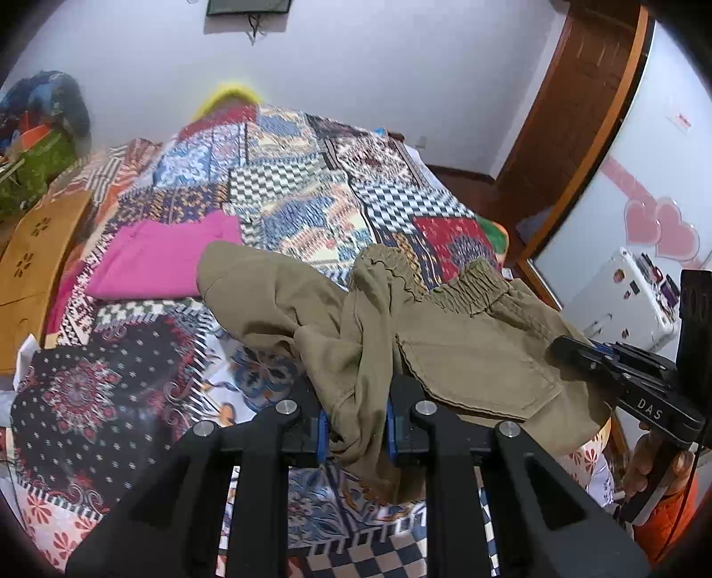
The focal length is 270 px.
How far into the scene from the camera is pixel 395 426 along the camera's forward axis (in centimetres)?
7.2

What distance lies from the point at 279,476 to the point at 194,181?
1.850ft

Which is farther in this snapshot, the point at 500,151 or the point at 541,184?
the point at 500,151

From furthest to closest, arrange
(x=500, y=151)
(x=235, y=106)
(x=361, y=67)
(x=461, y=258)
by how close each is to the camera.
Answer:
(x=500, y=151) > (x=361, y=67) > (x=235, y=106) > (x=461, y=258)

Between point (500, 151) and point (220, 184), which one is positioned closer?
point (220, 184)

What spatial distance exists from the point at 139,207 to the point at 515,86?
7.838 feet

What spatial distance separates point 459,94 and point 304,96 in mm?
1044

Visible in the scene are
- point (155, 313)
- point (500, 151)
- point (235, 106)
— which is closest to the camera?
point (155, 313)

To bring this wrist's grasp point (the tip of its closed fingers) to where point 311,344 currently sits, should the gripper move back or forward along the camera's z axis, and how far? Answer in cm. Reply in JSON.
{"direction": "back", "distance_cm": 2.4}

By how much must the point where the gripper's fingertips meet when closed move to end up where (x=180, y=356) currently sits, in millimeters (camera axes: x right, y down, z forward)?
(-176, 35, 96)

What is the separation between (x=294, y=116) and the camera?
2.114 ft

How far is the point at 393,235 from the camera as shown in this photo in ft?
1.269

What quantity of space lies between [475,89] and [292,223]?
6.246 feet

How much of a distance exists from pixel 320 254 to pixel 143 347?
23.9 cm

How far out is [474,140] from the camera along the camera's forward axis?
1800mm

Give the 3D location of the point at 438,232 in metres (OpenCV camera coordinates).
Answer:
(0.137, -0.092, 0.439)

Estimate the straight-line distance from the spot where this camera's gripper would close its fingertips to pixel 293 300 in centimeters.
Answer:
4.3

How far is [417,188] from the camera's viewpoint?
1.679 ft

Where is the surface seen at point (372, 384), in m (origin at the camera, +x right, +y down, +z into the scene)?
(0.005, 0.035, 0.093)

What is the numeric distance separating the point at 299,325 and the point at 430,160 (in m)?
2.087

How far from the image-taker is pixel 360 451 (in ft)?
0.272

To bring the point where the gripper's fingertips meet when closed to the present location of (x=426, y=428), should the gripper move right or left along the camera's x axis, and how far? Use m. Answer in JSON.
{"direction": "right", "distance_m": 0.020}

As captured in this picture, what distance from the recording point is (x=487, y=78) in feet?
4.403

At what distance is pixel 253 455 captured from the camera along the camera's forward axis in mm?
57

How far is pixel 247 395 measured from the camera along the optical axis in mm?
216

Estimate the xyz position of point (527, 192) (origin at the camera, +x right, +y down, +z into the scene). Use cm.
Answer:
(133.8, -74.1, 175.3)

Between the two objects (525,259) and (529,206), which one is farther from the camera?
(529,206)
